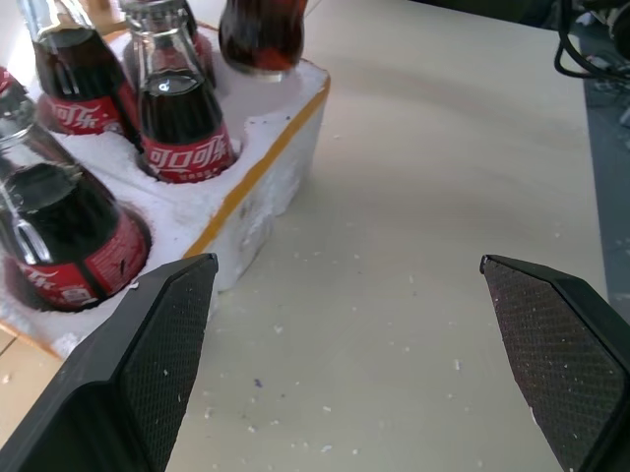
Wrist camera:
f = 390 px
Input: How far off is the surface at (268, 18) from the surface at (74, 196)?
Output: 0.156 meters
Input: How far off is the surface at (272, 309) from the surface at (283, 456)?
Output: 0.096 meters
Input: From the camera's point of view, which is nearer: the surface at (258, 281) or the surface at (268, 18)?
Output: the surface at (268, 18)
Input: what depth is the surface at (272, 309) at
Output: 0.282 meters
Input: What's the range from the camera to the surface at (602, 421)?
Output: 0.061 meters
Input: Camera-to-surface at (313, 68) range?
Output: 0.298 meters
Input: What's the distance to the surface at (283, 456) from the camera position?
Output: 0.227 meters
